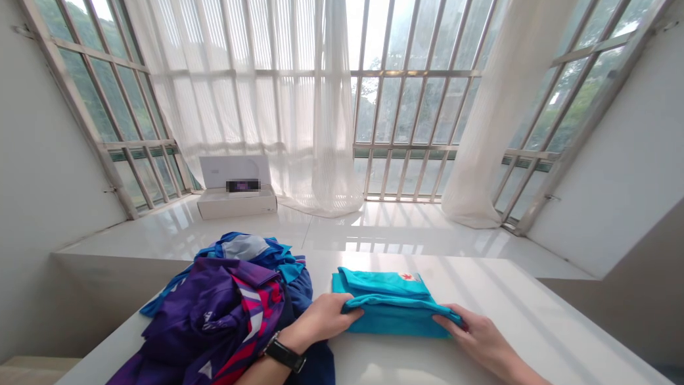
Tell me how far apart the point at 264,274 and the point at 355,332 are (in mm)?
210

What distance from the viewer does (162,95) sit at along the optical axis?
92.1cm

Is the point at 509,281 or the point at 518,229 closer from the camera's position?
the point at 509,281

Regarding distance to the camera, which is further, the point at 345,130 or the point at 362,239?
the point at 362,239

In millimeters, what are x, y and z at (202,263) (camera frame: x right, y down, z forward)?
(-278, 188, 381)

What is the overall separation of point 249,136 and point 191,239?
109.6cm

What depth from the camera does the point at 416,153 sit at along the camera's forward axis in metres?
1.168

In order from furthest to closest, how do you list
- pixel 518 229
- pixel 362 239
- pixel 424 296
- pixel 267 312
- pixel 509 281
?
pixel 362 239 → pixel 518 229 → pixel 509 281 → pixel 424 296 → pixel 267 312

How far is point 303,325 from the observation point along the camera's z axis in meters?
0.294

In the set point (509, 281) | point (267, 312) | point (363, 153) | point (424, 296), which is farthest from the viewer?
point (363, 153)

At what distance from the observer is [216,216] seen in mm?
961

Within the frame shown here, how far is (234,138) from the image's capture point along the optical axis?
1.084 m

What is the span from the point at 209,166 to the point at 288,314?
1.056 m

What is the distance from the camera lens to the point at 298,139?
1.037 metres

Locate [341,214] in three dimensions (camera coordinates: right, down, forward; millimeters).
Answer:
(-2, 151, 1049)

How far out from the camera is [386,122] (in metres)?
1.135

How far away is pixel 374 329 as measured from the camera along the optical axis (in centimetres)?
35.3

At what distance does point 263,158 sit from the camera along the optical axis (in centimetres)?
110.0

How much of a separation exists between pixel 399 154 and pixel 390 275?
885 millimetres

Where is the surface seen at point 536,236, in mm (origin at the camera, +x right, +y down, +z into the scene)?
(766, 233, 847)

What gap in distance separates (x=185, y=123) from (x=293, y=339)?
1.292m

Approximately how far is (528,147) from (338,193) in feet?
2.832
